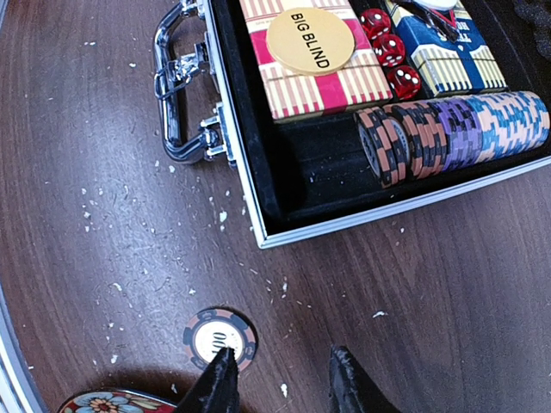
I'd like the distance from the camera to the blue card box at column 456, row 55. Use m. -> 0.14 m
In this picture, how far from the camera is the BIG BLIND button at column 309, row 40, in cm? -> 14 cm
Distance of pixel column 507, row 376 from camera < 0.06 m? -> no
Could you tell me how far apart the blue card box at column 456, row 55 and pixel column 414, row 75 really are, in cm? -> 4 cm
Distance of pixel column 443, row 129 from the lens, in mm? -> 117 mm
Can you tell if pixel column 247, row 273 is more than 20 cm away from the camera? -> no
